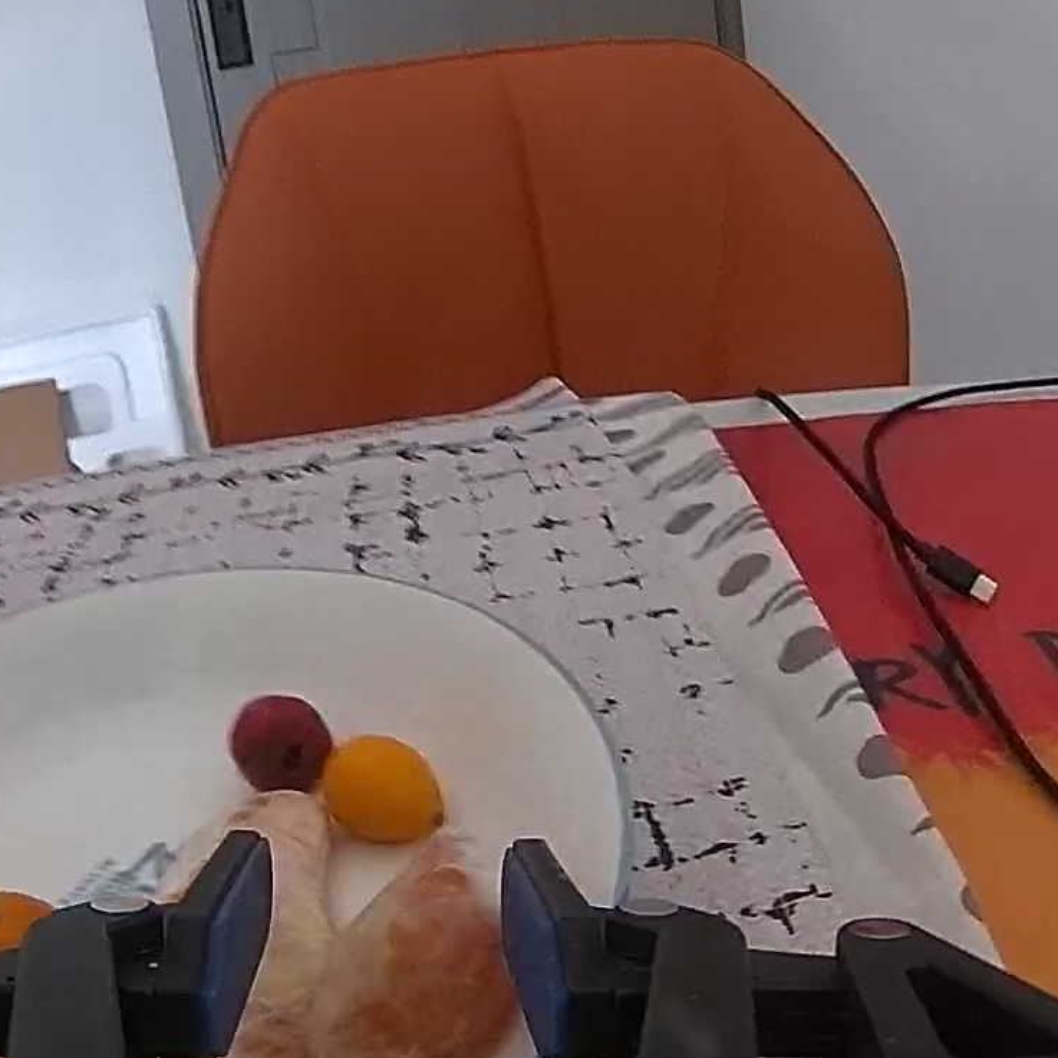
Q1. I'm curious how wide the small orange fruit at pixel [378, 784] is. Measure in millimeters.
A1. 26 mm

Q2. Check which of the white plate at pixel [50, 745] and the small orange fruit at pixel [378, 784] is farther from the camera.
A2. The white plate

Q3. What's the z-distance of the red fruit at pixel [282, 745] from the camera (millimeters)?
A3. 249 mm

